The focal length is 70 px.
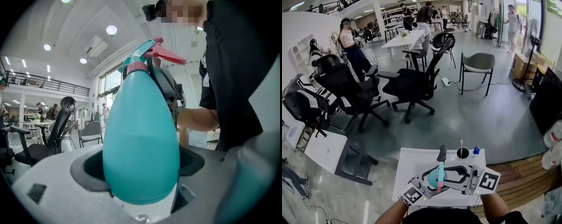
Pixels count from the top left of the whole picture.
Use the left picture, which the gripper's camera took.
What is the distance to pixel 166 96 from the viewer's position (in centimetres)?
11.8

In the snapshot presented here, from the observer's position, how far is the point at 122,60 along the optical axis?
2933 mm

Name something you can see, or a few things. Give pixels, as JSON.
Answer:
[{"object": "spray bottle", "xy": [140, 126]}]

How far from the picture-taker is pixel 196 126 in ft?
0.728

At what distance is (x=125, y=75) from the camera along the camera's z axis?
0.371ft

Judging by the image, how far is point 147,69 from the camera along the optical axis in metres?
0.088

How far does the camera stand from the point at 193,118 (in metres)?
0.223

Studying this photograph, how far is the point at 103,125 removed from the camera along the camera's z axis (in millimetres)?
3861

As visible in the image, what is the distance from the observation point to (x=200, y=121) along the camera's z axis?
20.5 cm
